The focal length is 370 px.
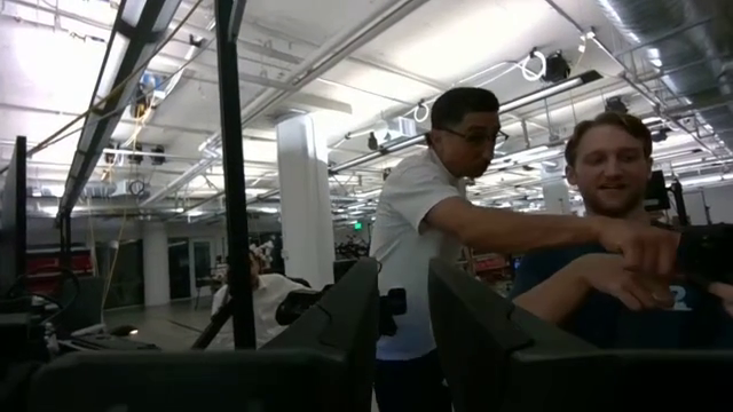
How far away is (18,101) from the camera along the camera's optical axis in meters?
3.055

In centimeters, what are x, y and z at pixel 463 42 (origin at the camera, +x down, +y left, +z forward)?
(-143.2, -80.3, 317.2)

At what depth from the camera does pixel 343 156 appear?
5048mm

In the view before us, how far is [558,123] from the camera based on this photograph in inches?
182.63

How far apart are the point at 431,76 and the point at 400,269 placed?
3124 mm

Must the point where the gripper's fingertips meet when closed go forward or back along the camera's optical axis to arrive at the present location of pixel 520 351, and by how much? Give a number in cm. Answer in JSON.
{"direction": "back", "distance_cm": 5.3}

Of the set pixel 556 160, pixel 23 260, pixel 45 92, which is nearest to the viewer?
pixel 23 260

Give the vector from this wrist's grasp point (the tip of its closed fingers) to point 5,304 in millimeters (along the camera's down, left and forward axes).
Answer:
(106, 486, 370)

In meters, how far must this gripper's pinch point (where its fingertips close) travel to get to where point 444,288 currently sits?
0.025

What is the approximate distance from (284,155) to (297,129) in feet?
0.905

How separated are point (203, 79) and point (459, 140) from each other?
2883mm

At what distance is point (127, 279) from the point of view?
170.02 inches

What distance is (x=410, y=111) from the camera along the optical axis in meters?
4.315

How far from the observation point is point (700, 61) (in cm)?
303.2

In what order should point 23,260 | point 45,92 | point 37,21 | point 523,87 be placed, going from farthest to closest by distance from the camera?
point 523,87 > point 45,92 > point 37,21 > point 23,260

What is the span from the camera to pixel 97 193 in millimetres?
4407

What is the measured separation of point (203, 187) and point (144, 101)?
5.165 feet

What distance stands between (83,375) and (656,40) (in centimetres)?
369.8

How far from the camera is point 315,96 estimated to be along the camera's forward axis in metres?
3.758

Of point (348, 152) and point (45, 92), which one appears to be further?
point (348, 152)

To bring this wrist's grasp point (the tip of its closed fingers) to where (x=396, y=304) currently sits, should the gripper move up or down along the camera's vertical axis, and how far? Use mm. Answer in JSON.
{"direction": "down", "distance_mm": 205}

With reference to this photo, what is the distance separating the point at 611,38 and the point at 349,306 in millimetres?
4031

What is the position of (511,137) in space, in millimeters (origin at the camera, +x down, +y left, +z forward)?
(-941, -1862, 4867)

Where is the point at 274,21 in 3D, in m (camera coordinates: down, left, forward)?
(-1.398, 0.709, 2.736)

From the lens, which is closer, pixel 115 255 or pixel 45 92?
pixel 45 92

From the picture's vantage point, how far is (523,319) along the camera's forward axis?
6.8 cm

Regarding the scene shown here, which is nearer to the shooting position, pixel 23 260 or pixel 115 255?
pixel 23 260
